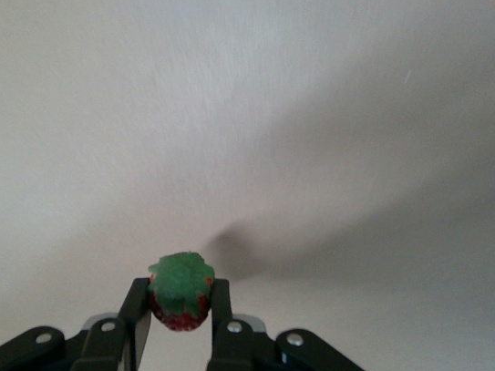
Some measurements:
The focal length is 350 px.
1. Judging by the image, how wide do you think the strawberry at (181,279) is? (in inches)
1.0 inches
2. What's the camera's distance to the strawberry at (181,279)? (in inches)
5.7 inches
